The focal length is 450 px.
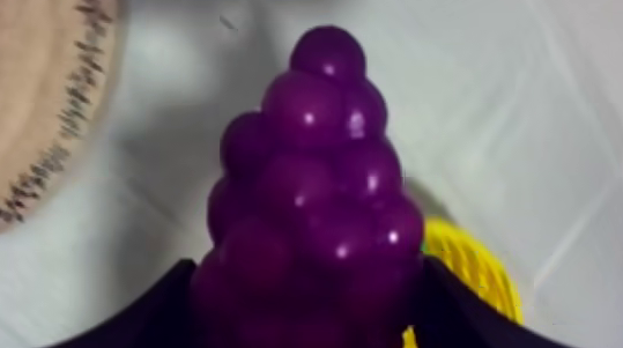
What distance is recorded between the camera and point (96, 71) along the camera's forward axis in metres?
0.28

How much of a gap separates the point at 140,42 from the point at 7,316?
0.24 meters

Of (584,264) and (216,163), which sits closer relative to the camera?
(216,163)

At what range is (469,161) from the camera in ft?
1.22

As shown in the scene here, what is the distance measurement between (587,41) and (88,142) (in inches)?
18.06

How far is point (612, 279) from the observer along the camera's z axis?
458 mm

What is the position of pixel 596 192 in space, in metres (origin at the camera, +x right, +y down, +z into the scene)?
(0.314, 0.020, 0.423)

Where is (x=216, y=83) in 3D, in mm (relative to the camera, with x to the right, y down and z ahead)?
(-67, -64, 311)

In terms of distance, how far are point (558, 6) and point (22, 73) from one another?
467mm

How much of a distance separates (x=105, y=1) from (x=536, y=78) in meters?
0.37

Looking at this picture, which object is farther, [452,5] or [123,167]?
[452,5]

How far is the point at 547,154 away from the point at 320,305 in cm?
37.5

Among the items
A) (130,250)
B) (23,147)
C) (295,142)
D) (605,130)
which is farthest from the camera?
(605,130)

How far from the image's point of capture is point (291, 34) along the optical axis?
0.32m

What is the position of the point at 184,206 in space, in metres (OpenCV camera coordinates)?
(-0.093, 0.024, 0.319)

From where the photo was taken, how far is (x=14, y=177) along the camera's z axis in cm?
27.5

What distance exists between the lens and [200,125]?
0.31 m

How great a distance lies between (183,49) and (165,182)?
0.10 meters

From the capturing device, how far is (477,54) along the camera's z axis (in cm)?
35.9

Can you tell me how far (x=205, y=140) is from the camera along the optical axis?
12.40 inches

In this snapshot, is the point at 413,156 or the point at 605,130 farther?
the point at 605,130

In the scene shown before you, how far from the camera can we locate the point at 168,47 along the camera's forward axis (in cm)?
29.7

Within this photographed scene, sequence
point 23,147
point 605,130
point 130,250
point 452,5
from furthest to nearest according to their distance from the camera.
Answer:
point 605,130 → point 452,5 → point 130,250 → point 23,147
